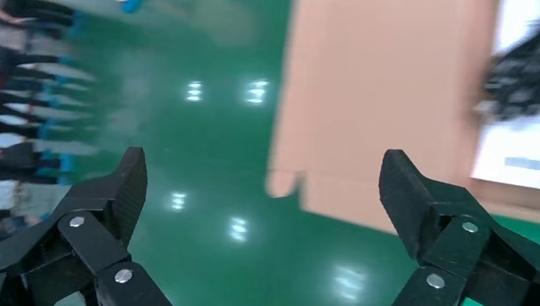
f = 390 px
- What's the length of the vector from point <307, 44> to point <418, 220>? In mm, please. Roughly is fine. Digits only.
= 487
- Depth of point <134, 182> from the viewer? In mm, please. Roughly is fine. Digits only.
= 138
- closest to cam between point <495, 242> and point <307, 44>?
= point <495, 242>
